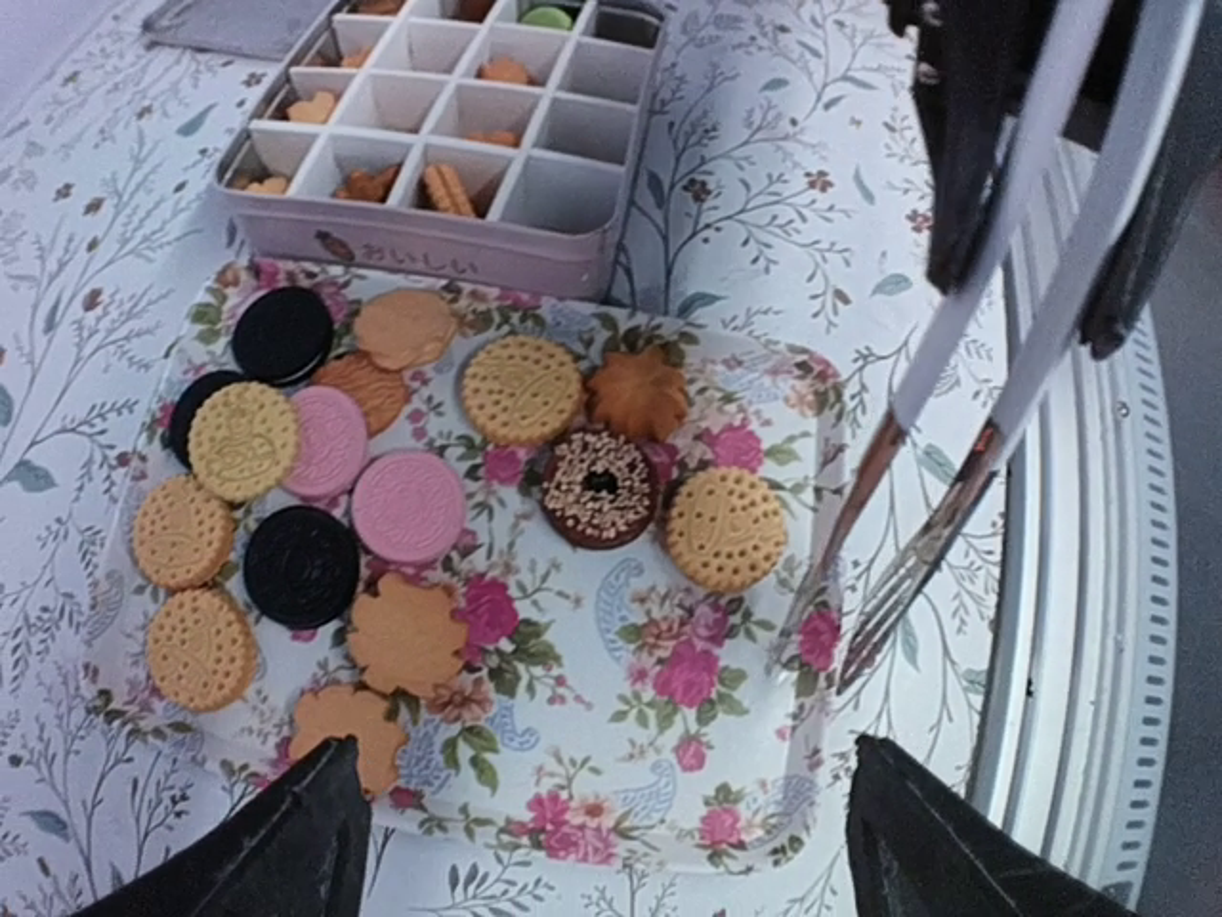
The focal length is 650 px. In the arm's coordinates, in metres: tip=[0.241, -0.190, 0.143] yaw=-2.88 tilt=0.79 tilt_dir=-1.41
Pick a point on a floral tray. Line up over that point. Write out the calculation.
Floral tray: at (613, 726)
Spot straight below the gripper: (570, 719)
Gap right in the picture ~ 0.016 m
Gap up in the picture ~ -0.003 m
Picture right, in the arm's axes = (cos(yaw), sin(yaw)) = (cos(-2.88), sin(-2.88)) = (-0.966, -0.259)
Picture up, in the arm's axes = (-sin(yaw), cos(yaw)) = (0.259, -0.966)
Move = gap right * picture right + gap up * picture up = 0.016 * (-0.966, -0.259) + (-0.003) * (0.259, -0.966) = (-0.016, -0.001) m
Goal = tip + move = (0.241, -0.190) + (-0.016, -0.001) = (0.225, -0.191) m
Distance to move = sqrt((-0.016)**2 + (-0.001)**2) = 0.016 m
Lined up to begin with (within 0.02 m)? 0.016 < 0.02, so yes
